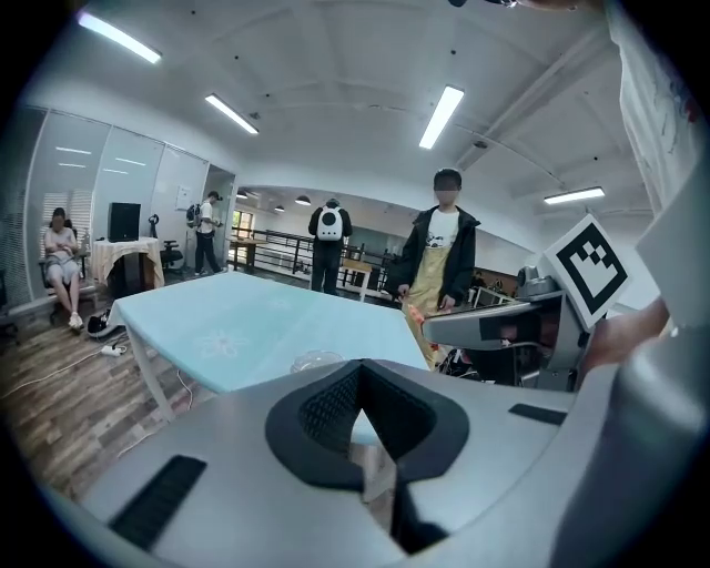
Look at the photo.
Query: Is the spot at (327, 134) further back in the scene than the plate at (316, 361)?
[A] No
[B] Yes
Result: [B]
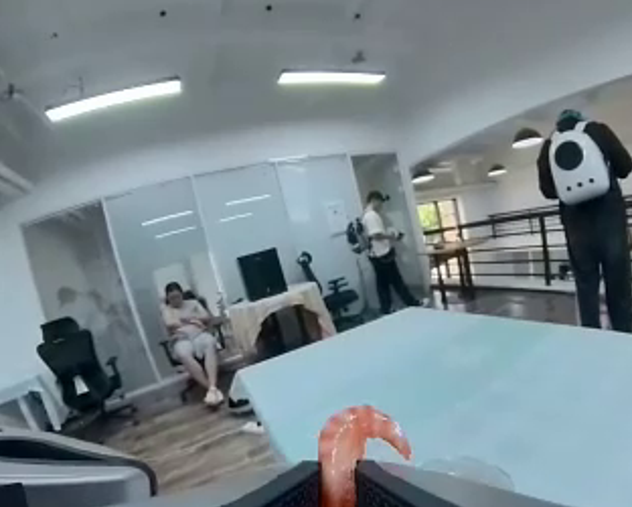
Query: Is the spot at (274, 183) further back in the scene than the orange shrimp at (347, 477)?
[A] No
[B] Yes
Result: [B]
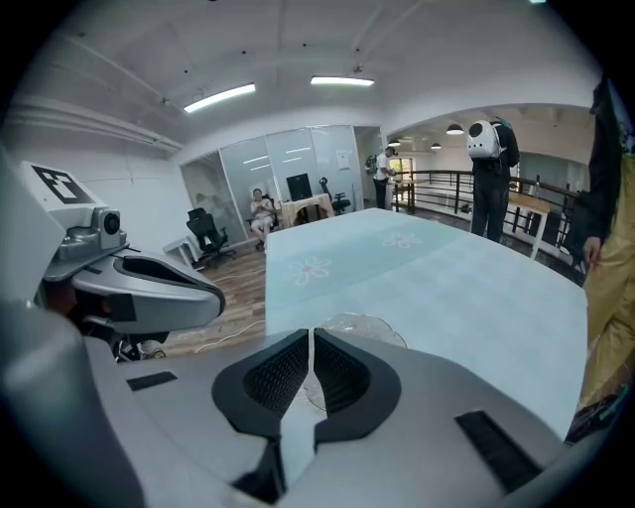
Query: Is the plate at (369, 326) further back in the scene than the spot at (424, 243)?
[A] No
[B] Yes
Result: [A]
